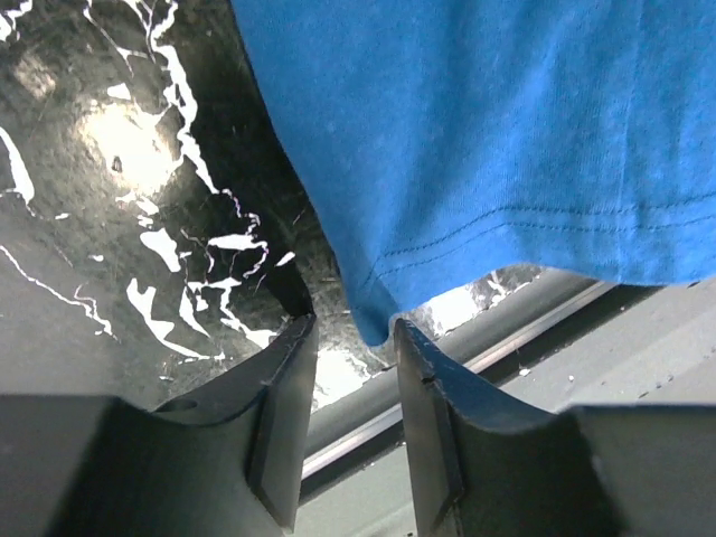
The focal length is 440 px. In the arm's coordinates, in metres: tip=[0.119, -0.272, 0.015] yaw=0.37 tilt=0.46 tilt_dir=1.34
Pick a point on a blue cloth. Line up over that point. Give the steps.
Blue cloth: at (463, 139)
Spot straight below the gripper: (354, 329)
Offset right in the picture ≈ 0.028 m
Offset up in the picture ≈ 0.063 m
Picture right, in the arm's axes = (cos(yaw), sin(yaw)) = (cos(0.37), sin(0.37)) = (0.932, 0.362)
Picture up, in the arm's axes = (-sin(yaw), cos(yaw)) = (-0.362, 0.932)
Move = offset right * picture right + offset up * picture up = 0.028 * (0.932, 0.362) + 0.063 * (-0.362, 0.932) = (0.003, 0.069) m
Target = tip + move = (0.119, -0.272) + (0.003, 0.069) = (0.122, -0.203) m
Length of the move = sqrt(0.003^2 + 0.069^2) = 0.069 m
Already lined up (within 0.02 m)? 0.069 >= 0.02, so no
